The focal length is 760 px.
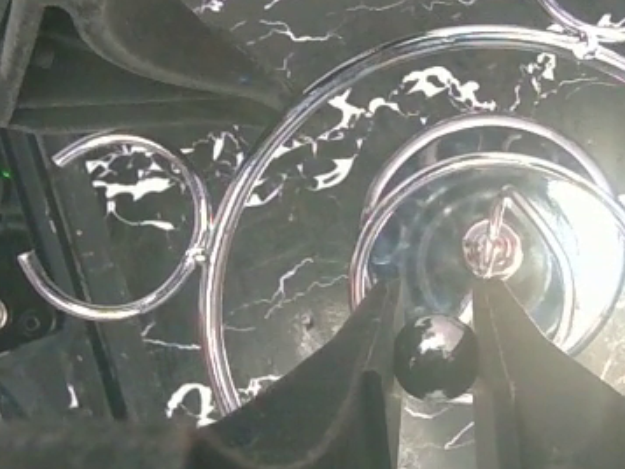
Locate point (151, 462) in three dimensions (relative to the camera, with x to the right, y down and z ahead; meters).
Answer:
(-0.008, 0.012, 0.042)

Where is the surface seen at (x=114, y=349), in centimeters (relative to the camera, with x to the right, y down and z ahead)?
(-11.0, 6.5, 46.6)

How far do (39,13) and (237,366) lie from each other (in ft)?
1.141

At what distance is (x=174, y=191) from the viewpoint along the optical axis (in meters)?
0.458

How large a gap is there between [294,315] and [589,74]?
0.214 metres

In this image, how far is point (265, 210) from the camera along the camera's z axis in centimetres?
44.4

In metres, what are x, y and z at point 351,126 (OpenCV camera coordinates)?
(0.023, -0.061, 0.433)

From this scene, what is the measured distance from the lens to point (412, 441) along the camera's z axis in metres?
0.421

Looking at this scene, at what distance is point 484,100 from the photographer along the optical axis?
0.415 meters

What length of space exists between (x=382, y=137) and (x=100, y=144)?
0.546 ft

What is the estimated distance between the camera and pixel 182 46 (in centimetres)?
15.6

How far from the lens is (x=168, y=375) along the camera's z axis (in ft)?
1.497

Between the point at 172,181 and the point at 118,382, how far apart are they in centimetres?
11.9

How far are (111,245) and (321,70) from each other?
158 mm

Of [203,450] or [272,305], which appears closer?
[203,450]

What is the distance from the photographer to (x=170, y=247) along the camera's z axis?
0.457m

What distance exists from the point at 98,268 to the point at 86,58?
0.306m

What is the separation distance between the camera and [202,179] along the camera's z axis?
0.453 m

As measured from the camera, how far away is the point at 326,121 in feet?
1.433
